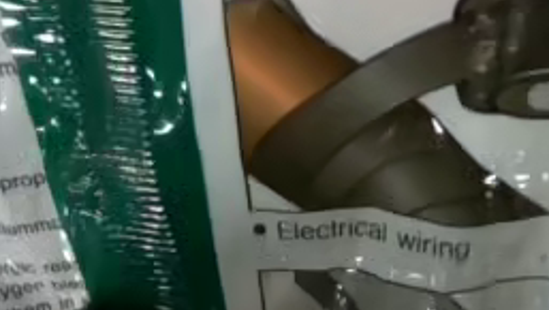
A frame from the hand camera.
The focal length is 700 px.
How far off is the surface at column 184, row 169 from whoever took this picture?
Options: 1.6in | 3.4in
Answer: 3.4in
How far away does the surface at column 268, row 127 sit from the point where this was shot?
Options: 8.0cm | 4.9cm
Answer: 8.0cm
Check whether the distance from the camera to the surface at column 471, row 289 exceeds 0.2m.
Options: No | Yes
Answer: No
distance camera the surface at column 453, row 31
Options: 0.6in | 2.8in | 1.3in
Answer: 2.8in
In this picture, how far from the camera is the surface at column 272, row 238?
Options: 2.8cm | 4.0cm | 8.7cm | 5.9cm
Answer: 8.7cm
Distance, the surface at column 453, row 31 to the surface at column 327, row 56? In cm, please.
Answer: 1.4cm
